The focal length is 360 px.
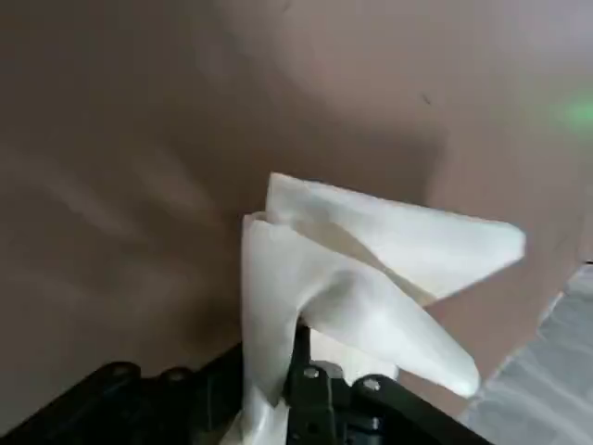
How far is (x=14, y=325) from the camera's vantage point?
0.137 metres

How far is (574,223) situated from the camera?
18.49 inches

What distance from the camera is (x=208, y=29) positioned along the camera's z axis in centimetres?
13.4

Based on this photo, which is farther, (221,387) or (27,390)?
(27,390)

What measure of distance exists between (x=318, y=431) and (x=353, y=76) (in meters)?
0.160

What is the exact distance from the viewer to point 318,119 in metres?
0.178

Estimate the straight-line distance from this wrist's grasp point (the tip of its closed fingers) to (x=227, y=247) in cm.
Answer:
5.3

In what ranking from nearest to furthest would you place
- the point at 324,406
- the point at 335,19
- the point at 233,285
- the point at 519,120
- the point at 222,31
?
the point at 324,406 < the point at 222,31 < the point at 335,19 < the point at 233,285 < the point at 519,120

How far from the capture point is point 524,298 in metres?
0.460

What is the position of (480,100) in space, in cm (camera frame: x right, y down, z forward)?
(12.8, -8.9, 25.0)

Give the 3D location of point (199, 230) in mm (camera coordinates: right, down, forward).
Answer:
(-45, 1, 166)

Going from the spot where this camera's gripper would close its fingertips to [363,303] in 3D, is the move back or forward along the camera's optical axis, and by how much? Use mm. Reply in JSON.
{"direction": "forward", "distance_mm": 36}

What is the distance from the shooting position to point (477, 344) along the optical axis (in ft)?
1.384

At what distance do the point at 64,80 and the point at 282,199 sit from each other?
0.105m

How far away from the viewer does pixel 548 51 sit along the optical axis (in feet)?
0.902

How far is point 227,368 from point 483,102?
246 millimetres

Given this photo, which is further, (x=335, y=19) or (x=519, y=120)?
(x=519, y=120)

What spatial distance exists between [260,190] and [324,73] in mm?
63

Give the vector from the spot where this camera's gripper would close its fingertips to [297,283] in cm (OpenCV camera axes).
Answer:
(0.8, -2.4, 1.8)

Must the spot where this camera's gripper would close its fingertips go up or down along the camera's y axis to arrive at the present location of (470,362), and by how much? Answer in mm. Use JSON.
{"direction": "down", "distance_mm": 34}

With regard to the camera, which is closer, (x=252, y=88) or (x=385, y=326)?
(x=252, y=88)

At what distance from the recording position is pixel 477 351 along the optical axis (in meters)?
0.431

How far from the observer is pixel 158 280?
0.540ft

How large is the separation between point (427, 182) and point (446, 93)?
0.192ft

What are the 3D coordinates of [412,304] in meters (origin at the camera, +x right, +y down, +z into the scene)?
(0.067, 0.045, 0.211)

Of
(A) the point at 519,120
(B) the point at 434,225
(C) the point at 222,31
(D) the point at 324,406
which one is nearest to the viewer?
(D) the point at 324,406

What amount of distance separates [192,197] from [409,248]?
13.7 centimetres
